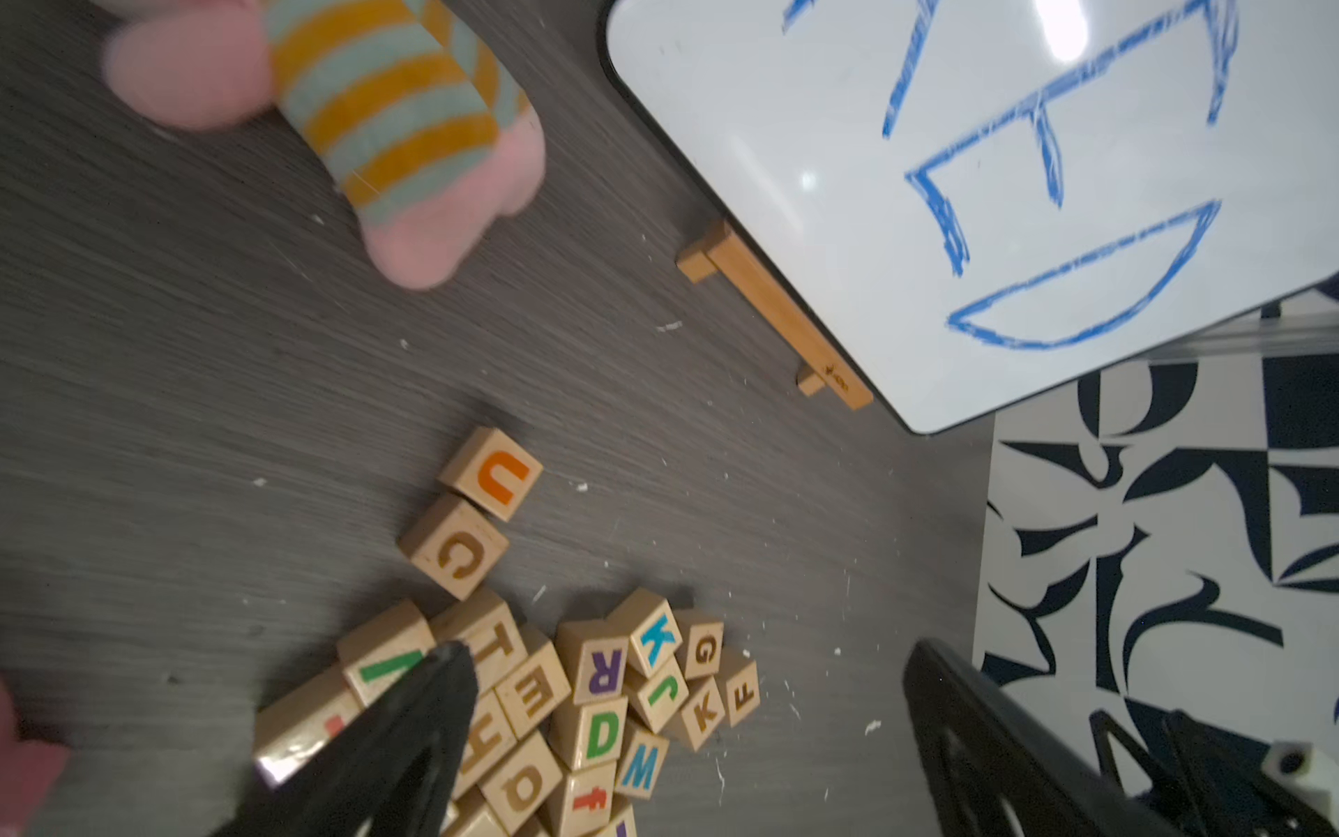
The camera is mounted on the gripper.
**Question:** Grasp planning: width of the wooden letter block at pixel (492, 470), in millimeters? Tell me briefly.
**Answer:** Approximately 36 millimetres.

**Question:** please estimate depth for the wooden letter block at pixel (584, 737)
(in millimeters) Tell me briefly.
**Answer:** The depth is 237 millimetres.

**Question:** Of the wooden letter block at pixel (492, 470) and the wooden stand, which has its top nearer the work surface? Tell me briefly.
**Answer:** The wooden letter block is less tall.

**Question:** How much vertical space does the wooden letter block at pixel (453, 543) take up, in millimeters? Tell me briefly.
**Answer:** It's 29 millimetres tall.

